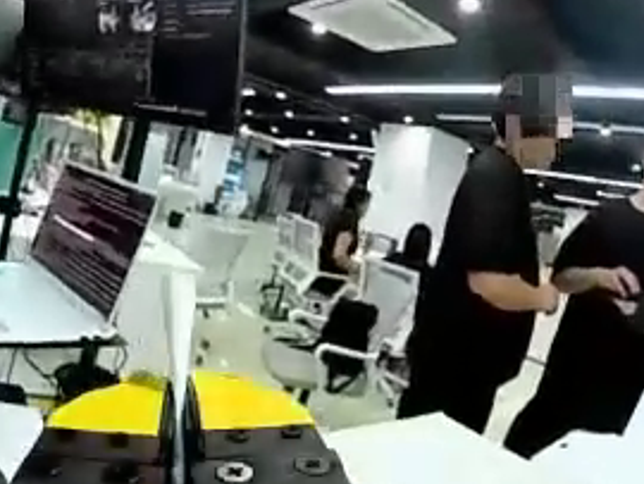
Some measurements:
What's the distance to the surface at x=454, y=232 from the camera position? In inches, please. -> about 54.4 in
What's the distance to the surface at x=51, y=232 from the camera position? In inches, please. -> about 35.6 in
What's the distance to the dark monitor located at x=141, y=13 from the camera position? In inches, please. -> about 27.8 in
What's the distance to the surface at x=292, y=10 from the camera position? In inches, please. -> about 132.9 in
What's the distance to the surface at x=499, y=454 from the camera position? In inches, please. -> about 41.8 in
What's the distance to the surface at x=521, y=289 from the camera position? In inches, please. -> about 49.4 in
